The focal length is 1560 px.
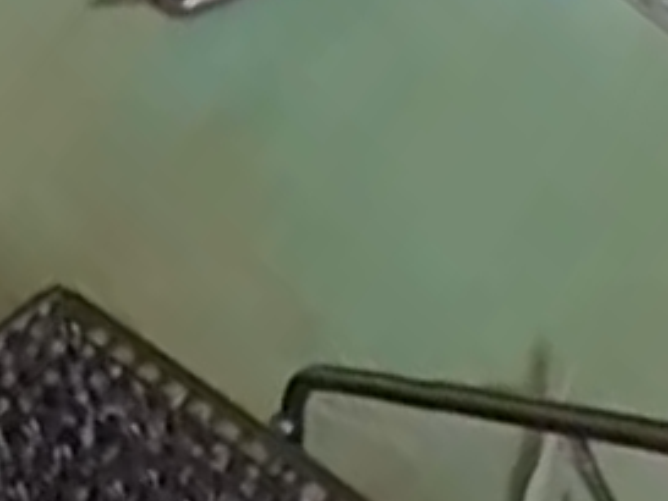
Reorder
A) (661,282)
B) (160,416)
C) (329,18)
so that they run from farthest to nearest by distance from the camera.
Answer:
(329,18) → (661,282) → (160,416)

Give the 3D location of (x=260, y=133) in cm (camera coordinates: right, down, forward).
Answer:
(-3.0, -4.9, 64.9)

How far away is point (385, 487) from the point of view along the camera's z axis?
0.542 meters

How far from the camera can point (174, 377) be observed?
49.8 centimetres

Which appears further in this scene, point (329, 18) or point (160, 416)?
point (329, 18)

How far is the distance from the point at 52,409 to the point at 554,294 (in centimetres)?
20.3

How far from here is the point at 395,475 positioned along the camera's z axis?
0.545 m

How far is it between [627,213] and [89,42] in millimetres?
250

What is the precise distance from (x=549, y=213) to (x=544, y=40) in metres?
0.109

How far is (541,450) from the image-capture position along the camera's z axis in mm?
540

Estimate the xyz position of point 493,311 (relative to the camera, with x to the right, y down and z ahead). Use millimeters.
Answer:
(59, 23, 582)

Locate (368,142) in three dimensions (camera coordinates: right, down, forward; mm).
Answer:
(14, -44, 649)

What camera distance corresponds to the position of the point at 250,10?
703 millimetres

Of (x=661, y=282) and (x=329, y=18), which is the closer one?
(x=661, y=282)

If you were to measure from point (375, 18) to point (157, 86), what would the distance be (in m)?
0.104

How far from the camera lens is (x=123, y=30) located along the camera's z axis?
27.35 inches

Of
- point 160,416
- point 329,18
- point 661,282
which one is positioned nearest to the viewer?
point 160,416

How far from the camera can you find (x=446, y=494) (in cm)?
53.9

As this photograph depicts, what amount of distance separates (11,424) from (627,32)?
345 mm

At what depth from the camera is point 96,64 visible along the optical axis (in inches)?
26.92

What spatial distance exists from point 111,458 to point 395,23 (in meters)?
0.303

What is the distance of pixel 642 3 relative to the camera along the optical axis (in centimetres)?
70.5
